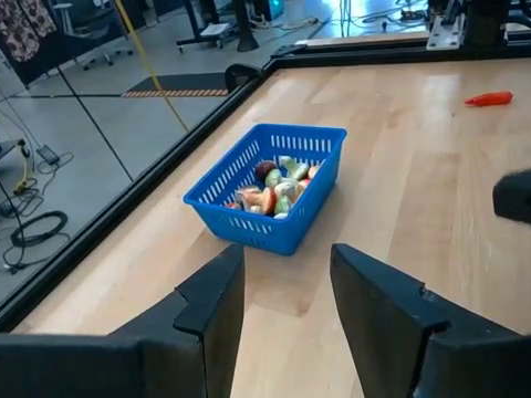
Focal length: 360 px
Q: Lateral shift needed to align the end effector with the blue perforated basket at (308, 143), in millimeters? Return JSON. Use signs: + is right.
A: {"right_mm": 48}
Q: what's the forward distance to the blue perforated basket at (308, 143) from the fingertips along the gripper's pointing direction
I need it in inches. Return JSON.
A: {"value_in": 12.0}
